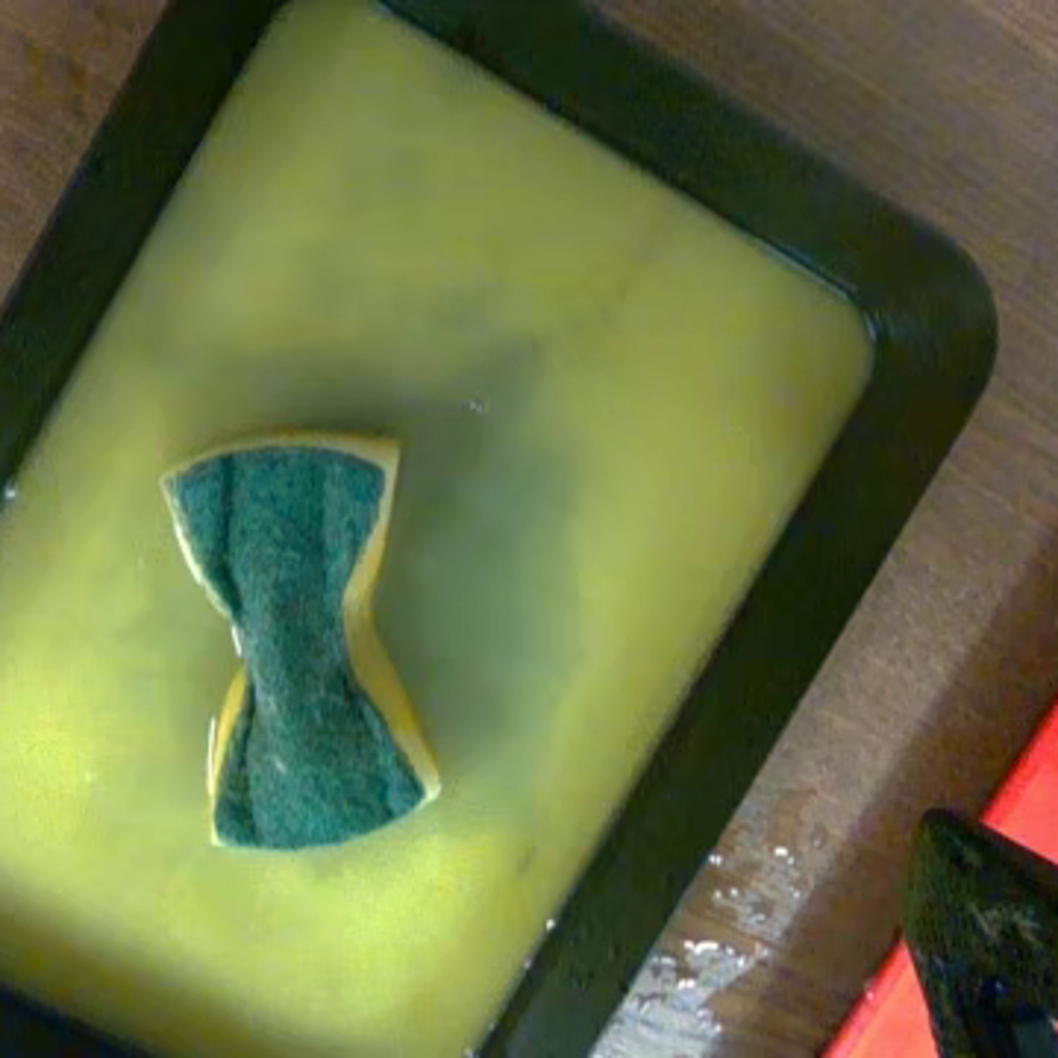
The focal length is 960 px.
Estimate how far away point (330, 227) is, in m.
0.232
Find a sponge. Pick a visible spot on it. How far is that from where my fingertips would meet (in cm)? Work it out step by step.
Where the fingertips would meet: at (432, 869), depth ≈ 9.5 cm
Sponge: at (324, 768), depth ≈ 21.4 cm
Forward = object depth - fingertip depth = 21.4 - 9.5 = 11.9 cm
Right of the fingertips ≈ -2.5 cm
Down from the fingertips ≈ 1.9 cm
Total distance = √(forward² + right² + down²) = √(11.9² + (-2.5)² + 1.9²) = 12.3 cm
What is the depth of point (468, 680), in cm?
24.4
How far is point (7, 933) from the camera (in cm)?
23.8
